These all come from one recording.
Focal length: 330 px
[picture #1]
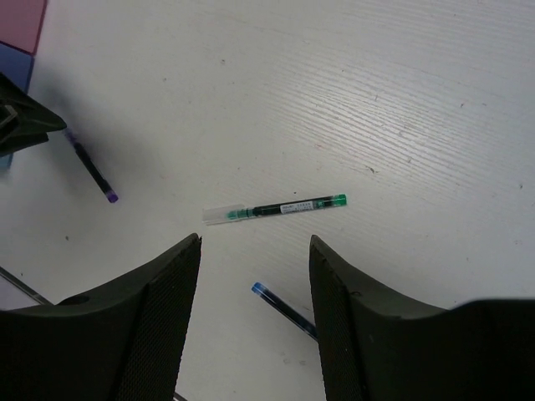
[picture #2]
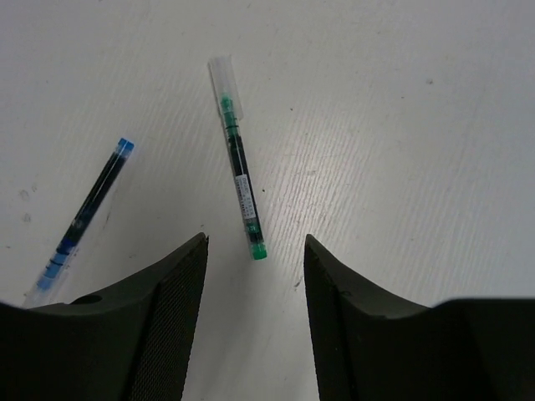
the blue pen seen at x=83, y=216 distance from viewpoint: 21.4 centimeters
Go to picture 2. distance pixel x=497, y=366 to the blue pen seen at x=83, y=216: 23.3 centimeters
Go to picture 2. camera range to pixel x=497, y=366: 3.0 centimeters
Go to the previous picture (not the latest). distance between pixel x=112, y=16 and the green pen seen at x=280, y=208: 29.4 centimeters
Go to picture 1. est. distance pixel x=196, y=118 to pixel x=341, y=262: 26.7 centimeters
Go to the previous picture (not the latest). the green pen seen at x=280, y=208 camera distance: 30.0 centimeters
